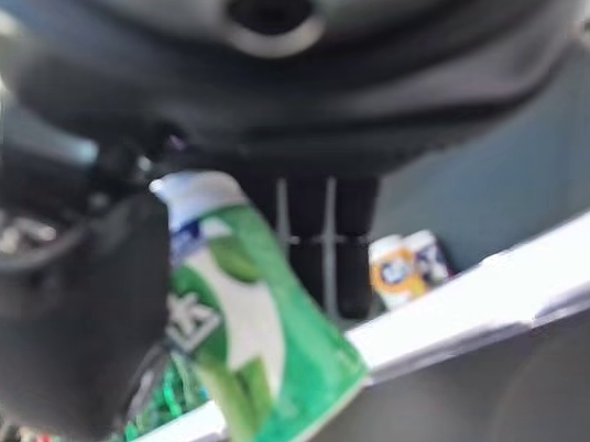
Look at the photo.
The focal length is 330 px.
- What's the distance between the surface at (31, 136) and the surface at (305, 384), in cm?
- ~7.0 centimeters
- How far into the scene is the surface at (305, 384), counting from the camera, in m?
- It's about 0.074 meters away.
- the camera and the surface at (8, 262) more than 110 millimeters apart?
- nope
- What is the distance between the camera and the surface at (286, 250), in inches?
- Its depth is about 4.7 inches.
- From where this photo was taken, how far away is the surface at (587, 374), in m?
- Around 0.146 meters.
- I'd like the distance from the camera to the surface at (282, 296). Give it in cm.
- 8.1 centimeters or so.
